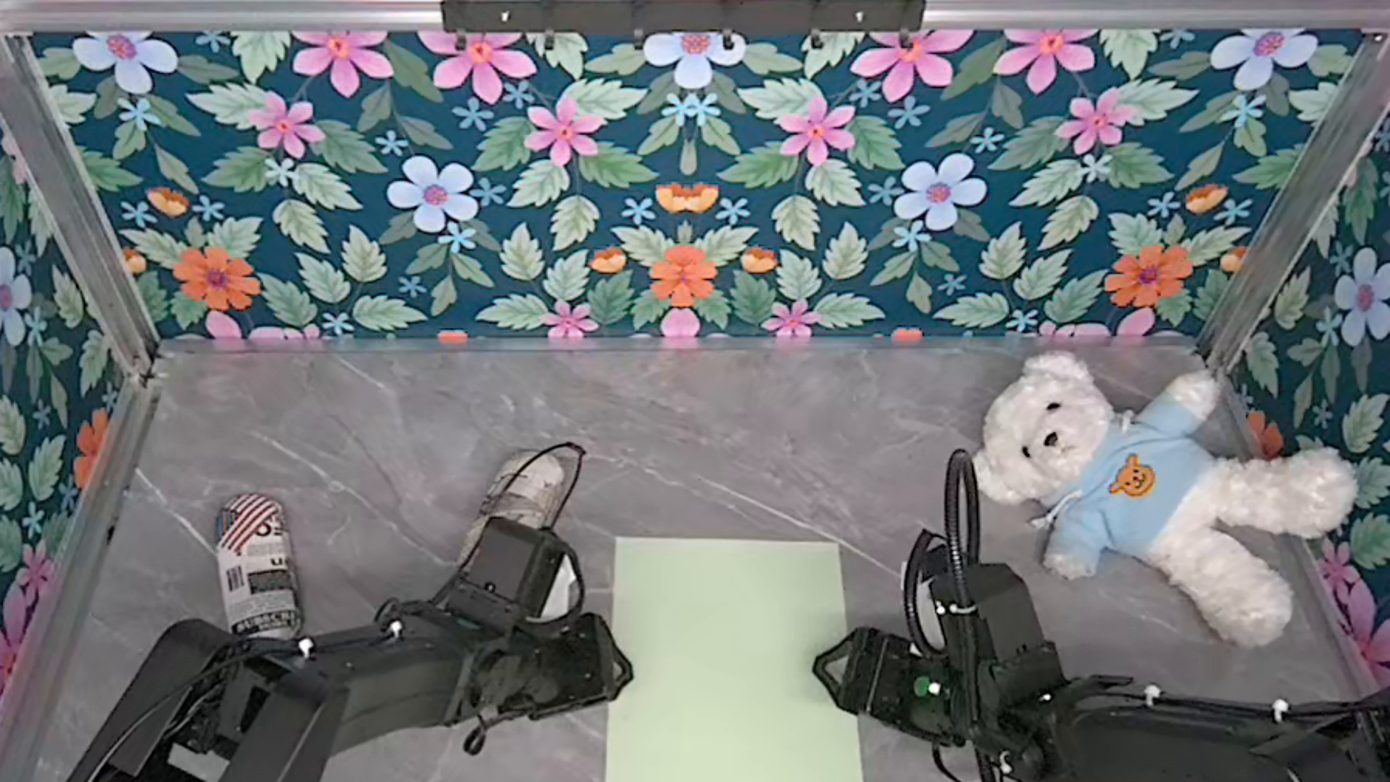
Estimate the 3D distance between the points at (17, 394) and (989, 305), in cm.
98.1
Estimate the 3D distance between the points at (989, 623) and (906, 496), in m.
0.38
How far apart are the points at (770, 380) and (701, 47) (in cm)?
36.2
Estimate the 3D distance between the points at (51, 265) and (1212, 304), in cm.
120.6
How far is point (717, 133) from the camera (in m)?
1.07
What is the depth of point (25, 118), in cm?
101.4
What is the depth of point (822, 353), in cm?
124.1
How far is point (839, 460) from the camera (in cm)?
114.2
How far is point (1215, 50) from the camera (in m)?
1.00
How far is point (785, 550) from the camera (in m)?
1.07
